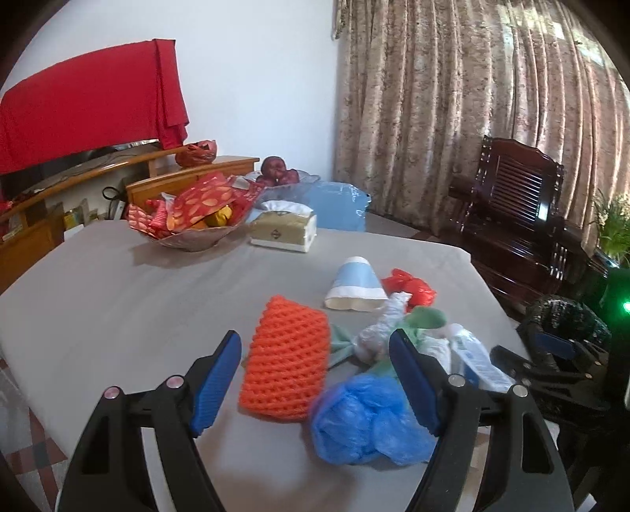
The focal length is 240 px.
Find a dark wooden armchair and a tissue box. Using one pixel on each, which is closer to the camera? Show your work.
Dark wooden armchair: at (506, 221), depth ~ 129.2 cm
Tissue box: at (280, 230), depth ~ 45.5 cm
Comparison: 45.5 < 129.2
Answer: tissue box
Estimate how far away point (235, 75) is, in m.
1.340
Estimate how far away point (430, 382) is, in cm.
6.8
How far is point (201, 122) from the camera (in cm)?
136.4
